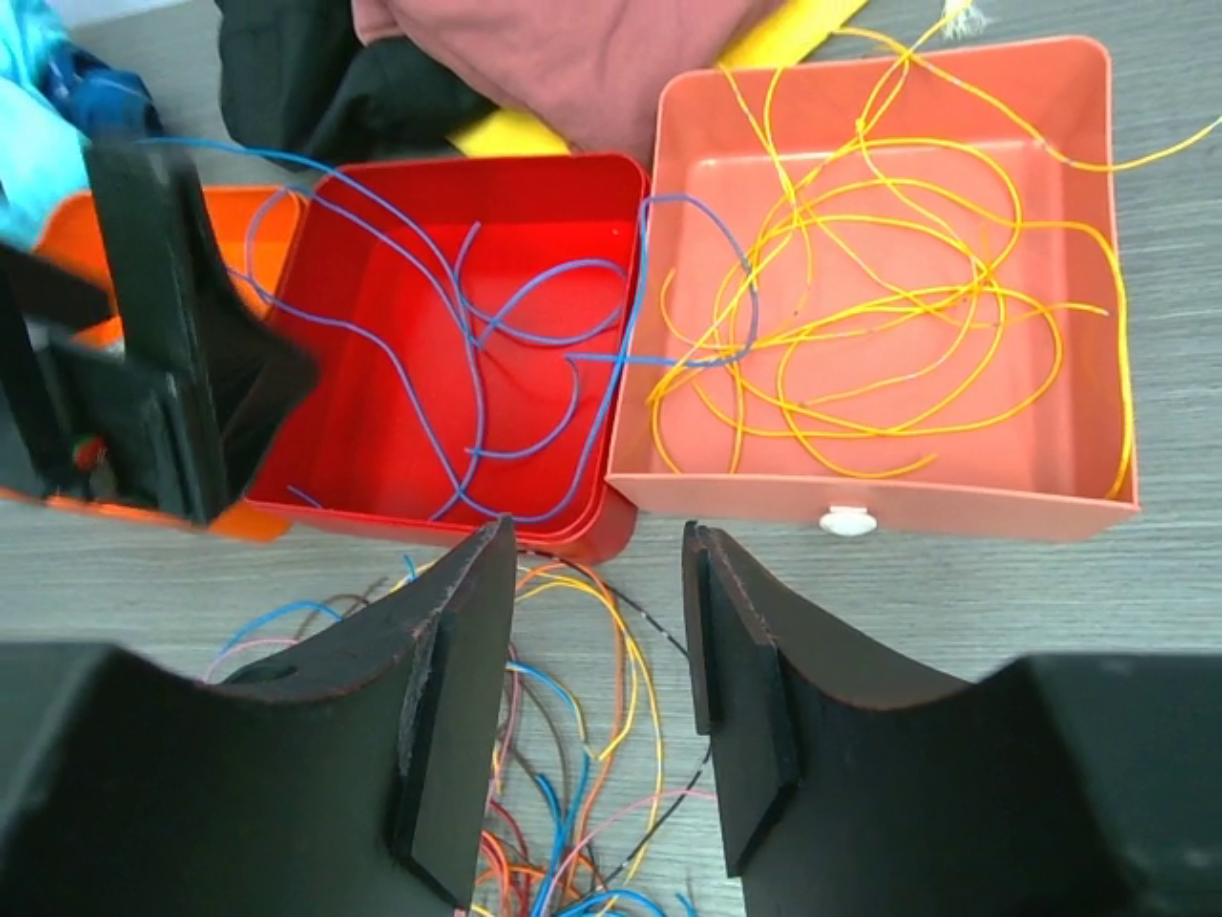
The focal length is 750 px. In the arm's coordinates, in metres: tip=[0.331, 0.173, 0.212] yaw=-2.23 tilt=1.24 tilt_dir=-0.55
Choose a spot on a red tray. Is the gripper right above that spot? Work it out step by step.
Red tray: at (354, 449)
Going straight down, the gripper lands at: (739, 648)
Error right in the picture ≈ -0.199 m
Error up in the picture ≈ 0.106 m
Picture right, in the arm's axes = (cos(yaw), sin(yaw)) = (cos(-2.23), sin(-2.23)) = (-0.612, -0.790)
Picture up, in the arm's axes = (-sin(yaw), cos(yaw)) = (0.790, -0.612)
Move = error right × picture right + error up × picture up = -0.199 × (-0.612, -0.790) + 0.106 × (0.790, -0.612) = (0.206, 0.092) m
Goal = tip + move = (0.331, 0.173) + (0.206, 0.092) = (0.537, 0.265) m
Distance to move = √(0.206² + 0.092²) = 0.226 m
Lined up (within 0.02 m)? 0.226 ≥ 0.02, so no
